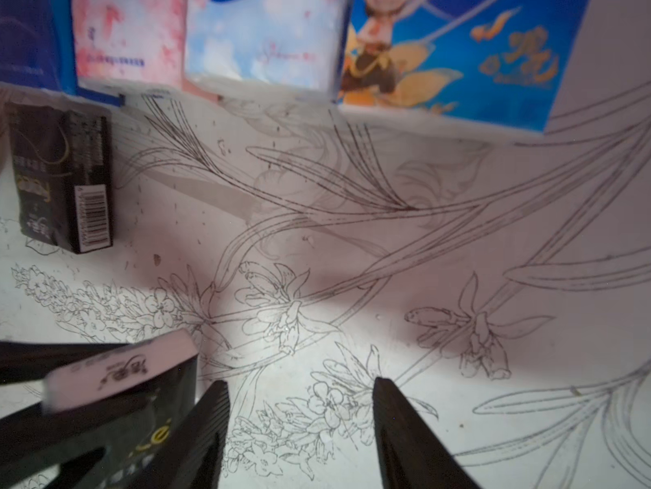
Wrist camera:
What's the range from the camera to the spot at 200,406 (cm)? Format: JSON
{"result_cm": 8}
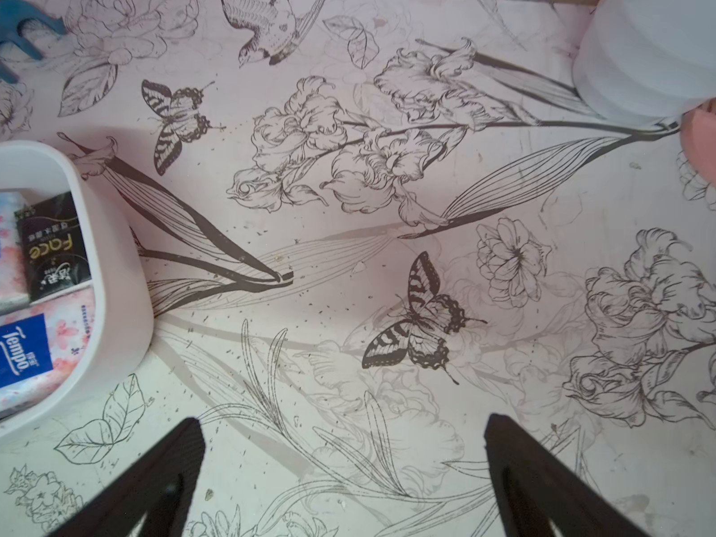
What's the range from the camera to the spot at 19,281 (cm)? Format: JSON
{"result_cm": 18}
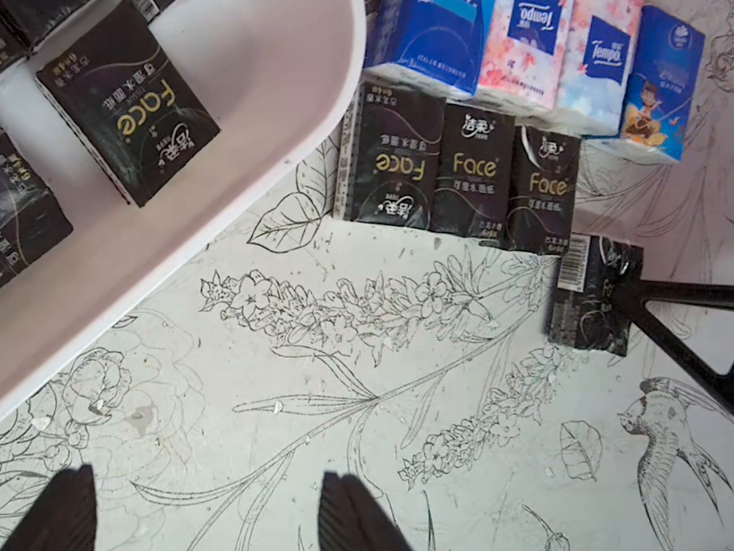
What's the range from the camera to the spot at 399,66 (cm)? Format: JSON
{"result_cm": 25}
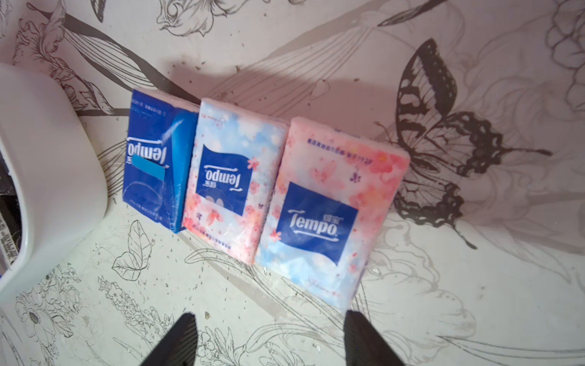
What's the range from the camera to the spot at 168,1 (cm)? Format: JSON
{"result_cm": 16}
